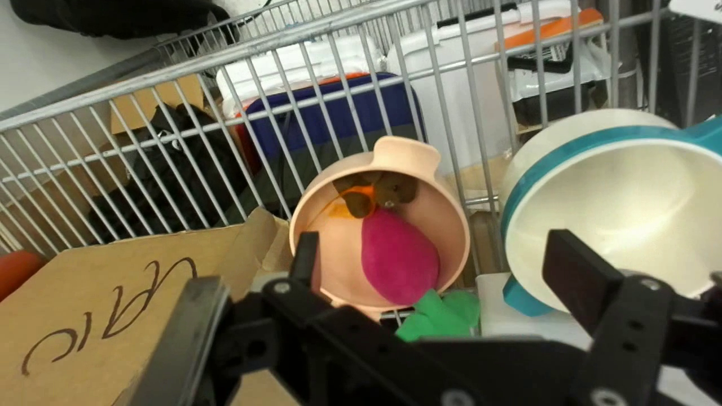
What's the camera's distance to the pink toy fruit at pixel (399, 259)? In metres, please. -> About 0.288 m
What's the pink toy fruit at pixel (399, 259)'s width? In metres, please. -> About 0.052 m
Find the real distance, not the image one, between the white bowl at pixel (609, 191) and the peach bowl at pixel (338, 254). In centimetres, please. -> About 18.9 cm
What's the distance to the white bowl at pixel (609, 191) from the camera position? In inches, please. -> About 10.6 in
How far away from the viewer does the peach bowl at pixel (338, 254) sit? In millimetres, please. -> About 312 mm
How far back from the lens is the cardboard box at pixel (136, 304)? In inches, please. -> About 11.4 in
